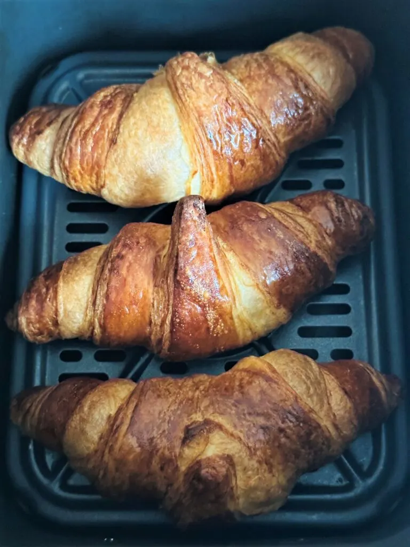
Input: distance from camera to the ventilation slot at [324, 332]? A rough figure will do. Spell it out.
Output: forty-six centimetres
Input: Which of the golden brown croissant at [210, 429] and the spot at pixel [15, 264] is at the greater distance from the camera?
Output: the spot at pixel [15, 264]
Input: how far away is the spot at pixel [249, 176] from the camera in this shot
A rough figure will do. Spell it out.
Output: forty-three centimetres
Input: I'd like the distance from the camera to the spot at pixel [72, 327]. A rough figure will do. Spell it out.
Output: forty-two centimetres
Input: How far from the camera would you say the spot at pixel [272, 250] is? A rough figure will do. Spell it out.
Output: forty-one centimetres
Input: Report the point-to-point distance between the golden brown croissant at [210, 429] and the ventilation slot at [324, 332]. A rough figure will do. Spell it out.
Output: eleven centimetres
